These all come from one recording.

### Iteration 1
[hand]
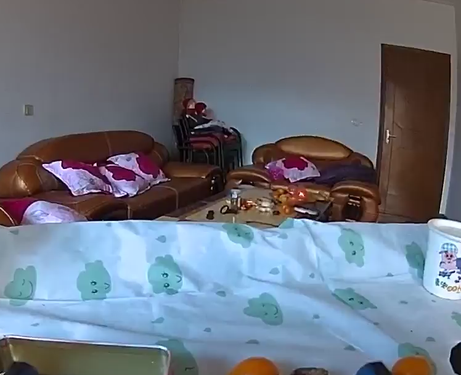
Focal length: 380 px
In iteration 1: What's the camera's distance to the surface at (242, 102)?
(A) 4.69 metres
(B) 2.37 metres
(A)

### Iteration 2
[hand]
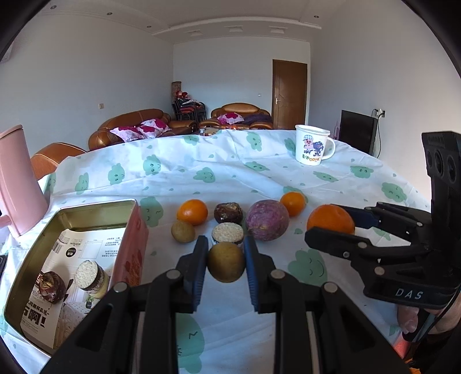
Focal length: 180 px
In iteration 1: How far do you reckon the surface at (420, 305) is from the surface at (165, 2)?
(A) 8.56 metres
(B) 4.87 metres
(B)
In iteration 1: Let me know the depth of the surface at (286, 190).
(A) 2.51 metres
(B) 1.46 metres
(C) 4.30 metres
(A)
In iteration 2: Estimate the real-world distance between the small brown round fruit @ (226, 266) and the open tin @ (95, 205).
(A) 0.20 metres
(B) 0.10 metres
(A)
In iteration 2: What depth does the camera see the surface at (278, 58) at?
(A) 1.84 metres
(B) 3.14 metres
(B)
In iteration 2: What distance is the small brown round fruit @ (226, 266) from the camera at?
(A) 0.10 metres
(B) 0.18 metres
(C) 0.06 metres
(A)
